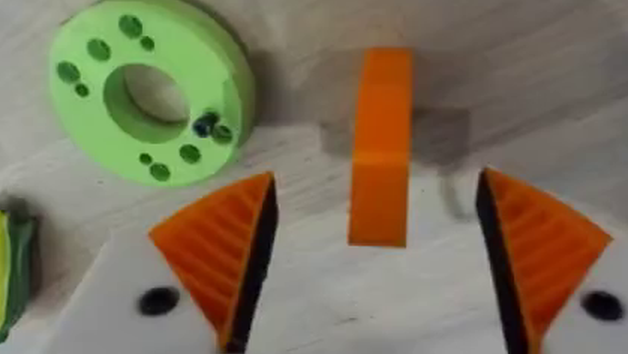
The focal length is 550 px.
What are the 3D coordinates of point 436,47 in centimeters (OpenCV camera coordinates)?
(5.3, -5.6, 23.2)

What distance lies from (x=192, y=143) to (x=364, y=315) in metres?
0.145

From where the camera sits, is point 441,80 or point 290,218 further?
point 290,218

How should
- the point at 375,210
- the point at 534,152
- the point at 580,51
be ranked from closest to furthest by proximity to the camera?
the point at 375,210 → the point at 580,51 → the point at 534,152

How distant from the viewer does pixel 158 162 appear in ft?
0.857

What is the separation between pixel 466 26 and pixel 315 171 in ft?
0.332

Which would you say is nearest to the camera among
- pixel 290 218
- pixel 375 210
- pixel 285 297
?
pixel 375 210

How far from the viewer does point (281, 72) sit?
0.250m

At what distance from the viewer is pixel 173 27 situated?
0.739 feet

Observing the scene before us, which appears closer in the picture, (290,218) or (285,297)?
(290,218)

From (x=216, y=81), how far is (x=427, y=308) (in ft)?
0.572

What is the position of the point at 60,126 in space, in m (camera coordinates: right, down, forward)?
(-0.125, -0.025, 0.284)

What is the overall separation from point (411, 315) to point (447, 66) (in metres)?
0.152

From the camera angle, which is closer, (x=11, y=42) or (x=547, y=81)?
(x=547, y=81)

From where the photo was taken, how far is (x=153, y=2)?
22.6 cm

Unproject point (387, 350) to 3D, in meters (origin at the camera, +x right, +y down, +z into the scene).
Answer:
(0.045, 0.105, 0.333)

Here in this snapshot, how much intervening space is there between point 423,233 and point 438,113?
6.9cm

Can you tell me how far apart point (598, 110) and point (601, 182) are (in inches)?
1.52

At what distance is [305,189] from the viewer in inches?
11.09

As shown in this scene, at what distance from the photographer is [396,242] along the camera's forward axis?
0.178m

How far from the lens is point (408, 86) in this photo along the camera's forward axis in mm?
201

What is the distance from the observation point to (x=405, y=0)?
22.4cm

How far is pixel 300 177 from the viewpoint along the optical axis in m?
0.278
